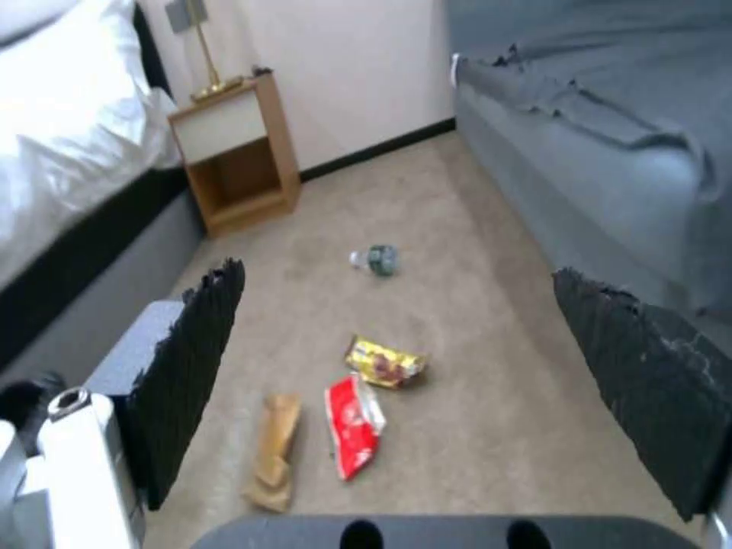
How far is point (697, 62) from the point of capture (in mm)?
607

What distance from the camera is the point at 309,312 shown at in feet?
3.508

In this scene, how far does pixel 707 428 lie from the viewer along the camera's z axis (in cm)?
7.3

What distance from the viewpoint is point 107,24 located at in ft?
5.207

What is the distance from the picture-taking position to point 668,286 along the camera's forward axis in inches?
18.33

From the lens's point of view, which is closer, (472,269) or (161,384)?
(161,384)

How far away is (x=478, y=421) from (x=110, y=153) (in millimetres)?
1287

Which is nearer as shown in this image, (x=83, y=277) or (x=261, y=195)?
(x=83, y=277)

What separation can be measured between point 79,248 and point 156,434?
133.9 centimetres

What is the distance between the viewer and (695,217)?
41.1 cm

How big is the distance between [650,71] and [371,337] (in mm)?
672

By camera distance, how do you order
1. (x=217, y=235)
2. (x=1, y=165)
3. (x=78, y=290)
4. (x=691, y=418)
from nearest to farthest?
(x=691, y=418) → (x=1, y=165) → (x=78, y=290) → (x=217, y=235)

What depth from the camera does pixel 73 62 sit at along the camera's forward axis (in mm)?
1511

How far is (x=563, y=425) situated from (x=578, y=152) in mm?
338

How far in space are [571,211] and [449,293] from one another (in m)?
0.343

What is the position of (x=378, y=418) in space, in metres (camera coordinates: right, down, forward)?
(0.023, 0.202, 0.710)

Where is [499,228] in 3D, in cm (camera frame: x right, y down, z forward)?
(39.8, -11.0, 110.8)

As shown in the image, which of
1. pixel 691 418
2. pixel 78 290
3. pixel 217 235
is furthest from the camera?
pixel 217 235

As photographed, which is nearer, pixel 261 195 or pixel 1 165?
pixel 1 165

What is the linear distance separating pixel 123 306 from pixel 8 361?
348 mm

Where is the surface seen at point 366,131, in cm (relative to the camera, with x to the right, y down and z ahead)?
(-0.1, -56.8, 192.5)

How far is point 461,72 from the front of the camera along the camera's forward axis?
4.588ft

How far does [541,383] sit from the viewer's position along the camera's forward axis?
2.239 feet
